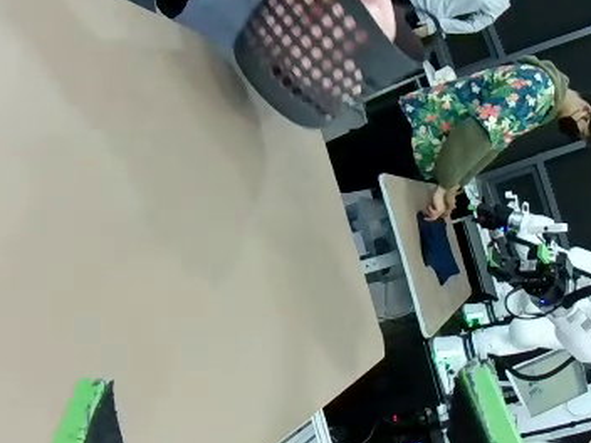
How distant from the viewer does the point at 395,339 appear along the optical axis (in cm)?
215.8

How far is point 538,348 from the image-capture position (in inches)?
78.75

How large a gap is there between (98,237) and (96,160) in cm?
8.4

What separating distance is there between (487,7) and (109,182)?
293.6 cm

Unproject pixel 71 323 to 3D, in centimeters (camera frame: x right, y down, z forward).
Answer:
(-19.5, 8.9, 50.1)

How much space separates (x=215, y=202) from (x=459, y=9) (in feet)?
9.014

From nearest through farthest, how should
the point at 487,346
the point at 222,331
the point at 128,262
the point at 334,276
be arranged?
the point at 128,262
the point at 222,331
the point at 334,276
the point at 487,346

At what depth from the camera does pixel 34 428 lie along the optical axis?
42.6cm

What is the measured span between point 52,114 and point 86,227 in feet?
0.378

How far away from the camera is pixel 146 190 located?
2.160 ft

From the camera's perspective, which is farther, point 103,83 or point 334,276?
point 334,276

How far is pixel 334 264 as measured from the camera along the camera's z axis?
1.109m

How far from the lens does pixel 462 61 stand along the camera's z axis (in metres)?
4.945

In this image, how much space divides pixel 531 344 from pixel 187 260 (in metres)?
1.663

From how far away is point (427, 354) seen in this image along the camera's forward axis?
2.059 m

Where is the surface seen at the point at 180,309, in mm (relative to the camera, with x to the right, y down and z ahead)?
(-125, 96, 653)

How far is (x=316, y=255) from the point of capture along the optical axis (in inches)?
41.07

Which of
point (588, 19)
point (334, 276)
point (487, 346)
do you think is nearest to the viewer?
point (334, 276)

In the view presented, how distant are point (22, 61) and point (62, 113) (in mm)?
67

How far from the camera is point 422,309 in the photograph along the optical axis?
2.094 m

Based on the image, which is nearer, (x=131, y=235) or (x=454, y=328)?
(x=131, y=235)

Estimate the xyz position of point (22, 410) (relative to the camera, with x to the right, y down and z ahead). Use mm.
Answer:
(-210, 146, 424)

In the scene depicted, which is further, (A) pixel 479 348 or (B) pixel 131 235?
(A) pixel 479 348
